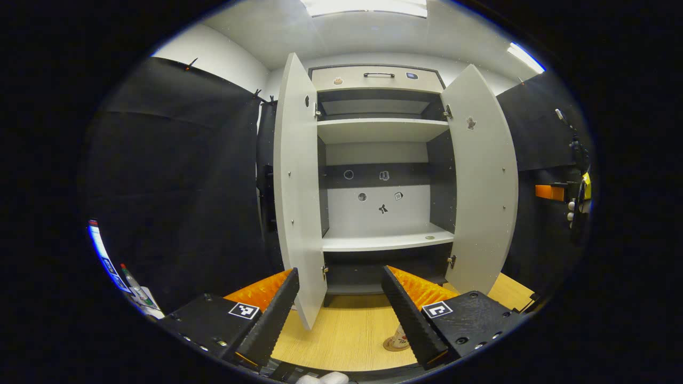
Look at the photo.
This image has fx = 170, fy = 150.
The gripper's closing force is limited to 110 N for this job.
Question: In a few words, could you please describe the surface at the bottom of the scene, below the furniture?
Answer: A light, wood-look surface

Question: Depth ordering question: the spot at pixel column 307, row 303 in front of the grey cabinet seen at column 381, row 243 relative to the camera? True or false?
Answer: true

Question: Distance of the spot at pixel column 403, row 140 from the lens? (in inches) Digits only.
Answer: 27.7

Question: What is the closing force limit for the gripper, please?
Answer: 110 N

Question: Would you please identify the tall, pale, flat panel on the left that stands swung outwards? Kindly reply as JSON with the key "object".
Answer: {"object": "cabinet door"}

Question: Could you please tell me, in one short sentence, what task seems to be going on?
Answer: A two-fingered gripper seems to be approaching an open cabinet, perhaps to close its doors or to handle something in it.

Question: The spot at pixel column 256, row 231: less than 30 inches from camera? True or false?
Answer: false

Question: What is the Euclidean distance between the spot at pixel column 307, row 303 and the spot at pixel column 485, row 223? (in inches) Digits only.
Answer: 19.6

